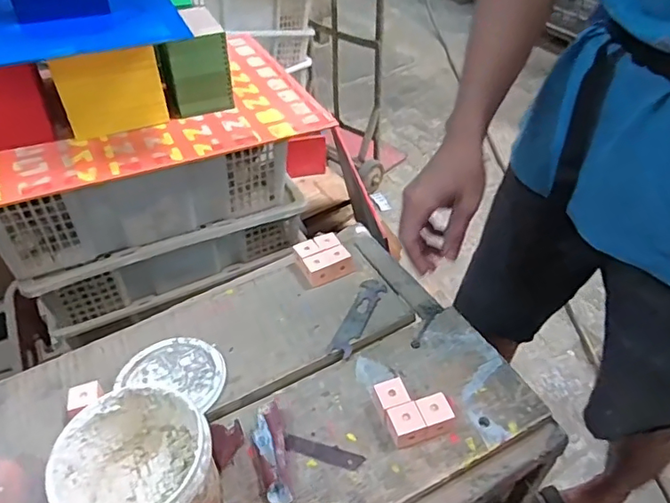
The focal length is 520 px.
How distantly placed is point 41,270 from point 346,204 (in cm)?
74.6

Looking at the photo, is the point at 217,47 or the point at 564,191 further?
the point at 217,47

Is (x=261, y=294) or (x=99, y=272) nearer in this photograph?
(x=261, y=294)

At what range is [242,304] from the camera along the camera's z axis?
0.712 meters

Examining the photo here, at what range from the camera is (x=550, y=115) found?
619 millimetres

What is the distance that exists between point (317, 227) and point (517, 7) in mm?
887

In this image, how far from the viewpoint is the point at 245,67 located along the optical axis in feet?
3.260

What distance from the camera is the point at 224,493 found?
1.702 feet

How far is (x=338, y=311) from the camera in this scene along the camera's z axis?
68.5cm

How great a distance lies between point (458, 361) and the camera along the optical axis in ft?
2.009

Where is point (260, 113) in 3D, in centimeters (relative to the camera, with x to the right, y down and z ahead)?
(-12.3, -23.0, 86.6)

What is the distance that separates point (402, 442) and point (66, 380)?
1.336 feet

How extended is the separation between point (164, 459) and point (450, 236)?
1.176ft

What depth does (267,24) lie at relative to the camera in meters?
1.411

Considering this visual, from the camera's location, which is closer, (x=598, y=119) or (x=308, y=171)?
(x=598, y=119)

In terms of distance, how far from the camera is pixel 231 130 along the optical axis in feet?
2.694

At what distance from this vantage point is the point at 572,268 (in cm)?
68.8

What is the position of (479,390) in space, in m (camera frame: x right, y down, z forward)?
(0.162, 0.156, 0.584)

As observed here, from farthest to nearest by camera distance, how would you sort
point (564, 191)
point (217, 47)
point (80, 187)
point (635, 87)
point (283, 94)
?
1. point (283, 94)
2. point (217, 47)
3. point (80, 187)
4. point (564, 191)
5. point (635, 87)

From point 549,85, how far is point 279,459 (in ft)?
1.706

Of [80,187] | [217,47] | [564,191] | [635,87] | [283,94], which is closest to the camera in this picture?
[635,87]

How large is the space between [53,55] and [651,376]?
33.96 inches

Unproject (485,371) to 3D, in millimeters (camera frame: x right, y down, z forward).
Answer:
(173, 138, 600)
